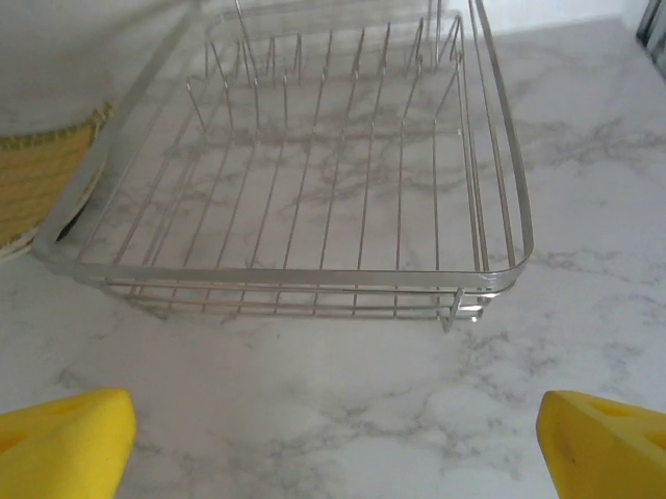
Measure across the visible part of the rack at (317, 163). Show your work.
Physical size ≈ 31.5 cm
Edge pixels: (81, 164), (521, 164)
Apparent size = 521 - 81 = 440 px
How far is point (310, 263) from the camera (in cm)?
36.1
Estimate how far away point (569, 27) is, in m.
0.496
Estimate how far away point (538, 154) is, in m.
0.387
